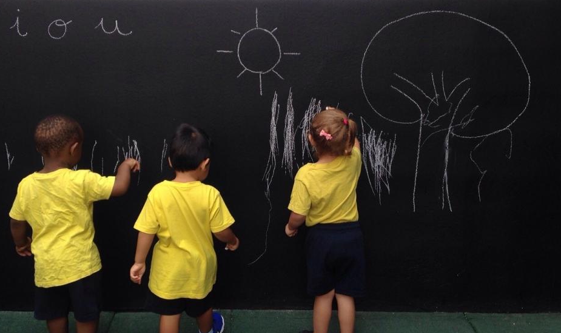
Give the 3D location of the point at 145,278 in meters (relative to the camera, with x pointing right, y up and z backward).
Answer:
(-0.88, -0.74, -3.29)

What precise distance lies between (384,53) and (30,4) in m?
2.11

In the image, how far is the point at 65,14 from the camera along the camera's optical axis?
9.72ft

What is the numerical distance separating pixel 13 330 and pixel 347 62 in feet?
8.70

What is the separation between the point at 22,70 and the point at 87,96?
16.1 inches

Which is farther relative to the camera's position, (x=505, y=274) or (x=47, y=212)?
(x=505, y=274)

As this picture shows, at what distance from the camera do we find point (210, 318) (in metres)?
2.91

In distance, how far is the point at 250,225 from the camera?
3258mm

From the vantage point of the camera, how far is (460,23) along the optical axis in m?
3.05

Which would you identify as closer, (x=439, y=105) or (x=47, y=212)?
(x=47, y=212)

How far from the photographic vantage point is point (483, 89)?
3.12 metres

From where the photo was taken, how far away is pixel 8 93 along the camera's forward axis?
9.97 ft

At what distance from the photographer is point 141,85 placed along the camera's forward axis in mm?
3053

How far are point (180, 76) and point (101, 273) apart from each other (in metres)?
1.28

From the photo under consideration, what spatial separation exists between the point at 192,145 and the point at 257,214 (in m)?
0.86

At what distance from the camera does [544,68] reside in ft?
10.2

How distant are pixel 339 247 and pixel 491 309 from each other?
135 centimetres

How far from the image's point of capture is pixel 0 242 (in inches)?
126

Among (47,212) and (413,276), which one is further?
(413,276)

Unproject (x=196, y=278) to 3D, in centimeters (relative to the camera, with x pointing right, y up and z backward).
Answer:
(-44, -59, -264)

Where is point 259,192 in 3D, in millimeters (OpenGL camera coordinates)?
(-136, -168, -3210)
